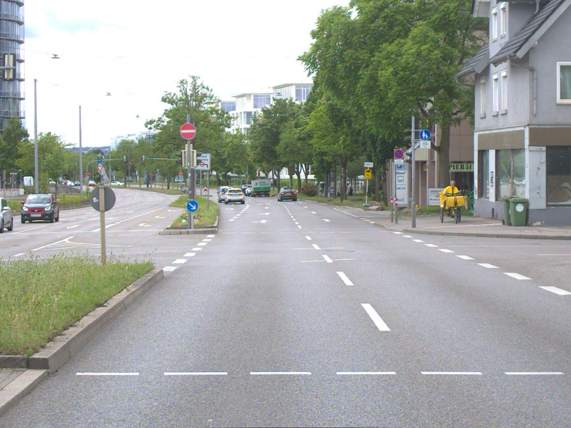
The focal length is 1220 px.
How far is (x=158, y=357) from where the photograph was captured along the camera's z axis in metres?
11.0

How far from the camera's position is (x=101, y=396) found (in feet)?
29.7

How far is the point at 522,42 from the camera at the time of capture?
45.6 metres

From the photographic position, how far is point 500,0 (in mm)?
50615

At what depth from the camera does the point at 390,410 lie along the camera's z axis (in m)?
8.53

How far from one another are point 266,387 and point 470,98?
53.4m

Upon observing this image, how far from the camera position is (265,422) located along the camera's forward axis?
800 centimetres

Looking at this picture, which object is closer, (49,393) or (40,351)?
(49,393)

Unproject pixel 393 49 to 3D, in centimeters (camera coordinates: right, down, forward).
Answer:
(521, -793, 5919)

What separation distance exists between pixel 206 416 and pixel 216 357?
2.79m

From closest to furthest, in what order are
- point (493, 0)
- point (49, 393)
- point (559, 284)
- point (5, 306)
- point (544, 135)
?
point (49, 393), point (5, 306), point (559, 284), point (544, 135), point (493, 0)

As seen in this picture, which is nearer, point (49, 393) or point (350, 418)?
point (350, 418)

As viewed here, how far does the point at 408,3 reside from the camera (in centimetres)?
6053

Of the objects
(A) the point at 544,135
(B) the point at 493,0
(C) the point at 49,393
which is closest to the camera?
(C) the point at 49,393

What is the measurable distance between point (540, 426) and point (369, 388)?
5.54ft

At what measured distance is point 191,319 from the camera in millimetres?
14239

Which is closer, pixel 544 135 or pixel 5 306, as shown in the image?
pixel 5 306

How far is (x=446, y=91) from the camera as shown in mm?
63098

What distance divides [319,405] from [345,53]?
176ft

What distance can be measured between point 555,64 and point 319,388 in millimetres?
35945

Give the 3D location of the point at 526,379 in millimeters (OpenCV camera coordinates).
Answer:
(1971, 1343, 9982)

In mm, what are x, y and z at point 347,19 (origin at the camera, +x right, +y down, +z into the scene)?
(3039, -9553, 60433)

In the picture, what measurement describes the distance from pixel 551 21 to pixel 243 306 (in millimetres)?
30549
